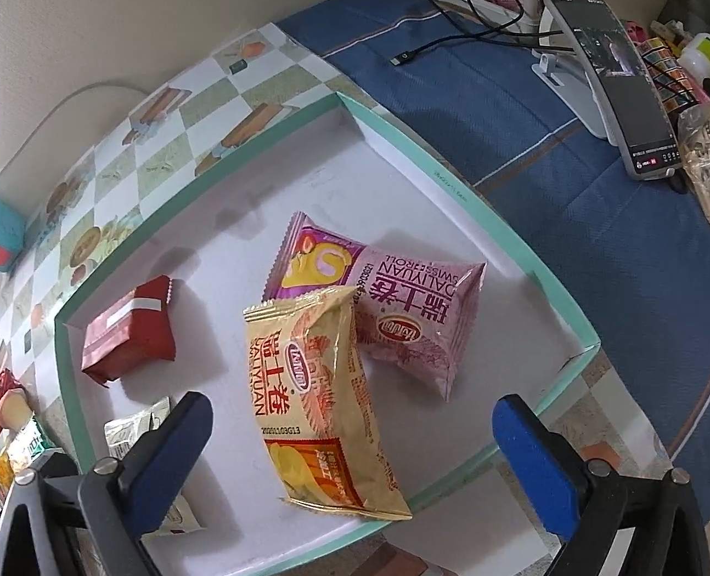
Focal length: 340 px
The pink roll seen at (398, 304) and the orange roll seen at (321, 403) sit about 0.052m from each other.
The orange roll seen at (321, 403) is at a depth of 0.114m.
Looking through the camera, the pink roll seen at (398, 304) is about 0.139m away.
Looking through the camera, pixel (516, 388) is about 0.150m away.
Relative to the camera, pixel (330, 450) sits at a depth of 0.111m.
